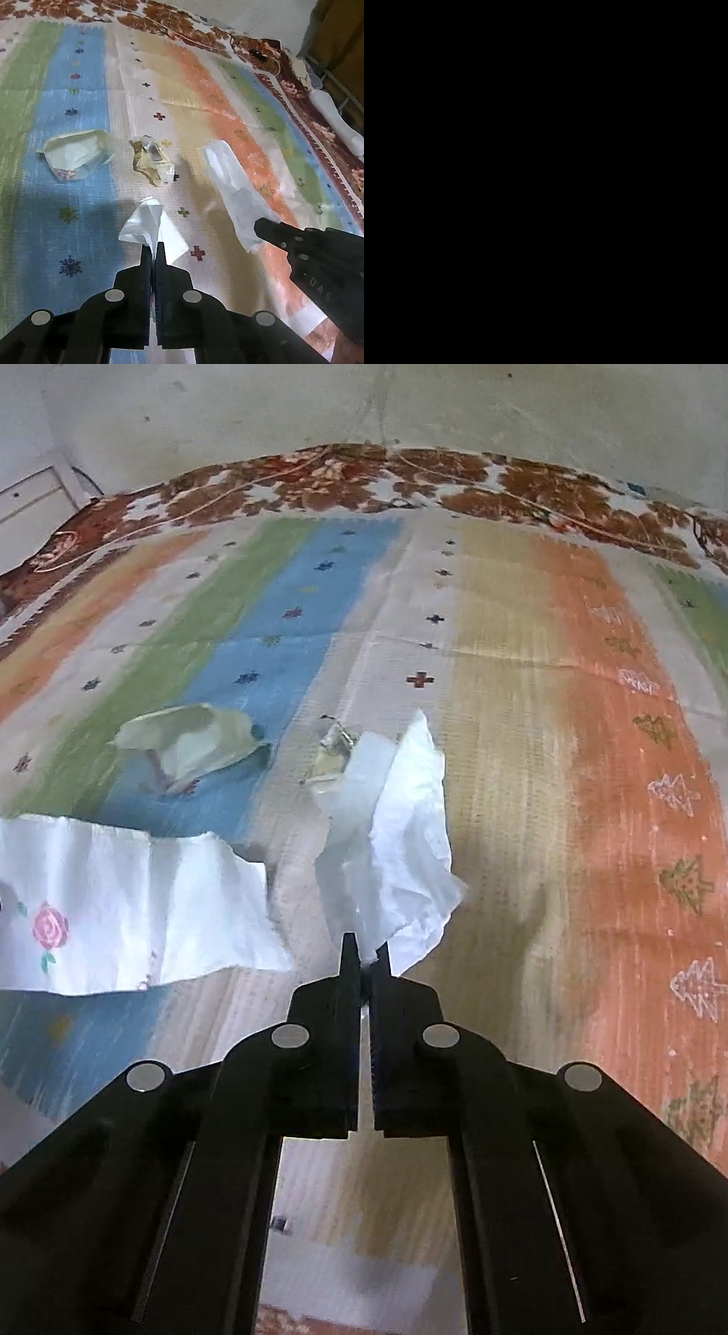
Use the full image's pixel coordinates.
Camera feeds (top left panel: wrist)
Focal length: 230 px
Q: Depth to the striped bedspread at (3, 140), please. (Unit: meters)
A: Around 0.240 metres
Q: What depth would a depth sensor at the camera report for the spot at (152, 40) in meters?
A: Around 0.637 metres
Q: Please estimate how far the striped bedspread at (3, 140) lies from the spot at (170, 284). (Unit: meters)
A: Around 0.293 metres
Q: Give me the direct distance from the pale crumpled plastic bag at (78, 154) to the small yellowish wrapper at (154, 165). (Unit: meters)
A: Around 0.097 metres
